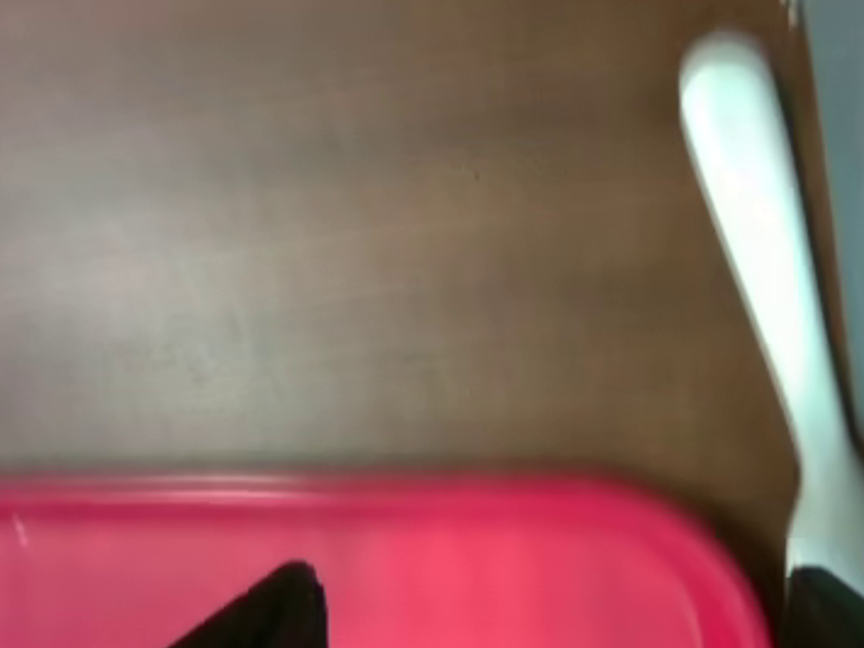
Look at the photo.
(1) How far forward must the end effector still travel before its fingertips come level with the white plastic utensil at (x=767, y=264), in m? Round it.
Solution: I'd say 0.11 m.
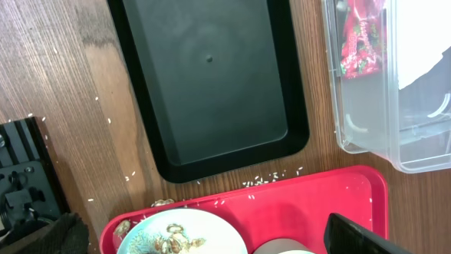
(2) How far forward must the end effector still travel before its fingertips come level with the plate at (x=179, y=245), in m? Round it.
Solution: I'd say 0.18 m.
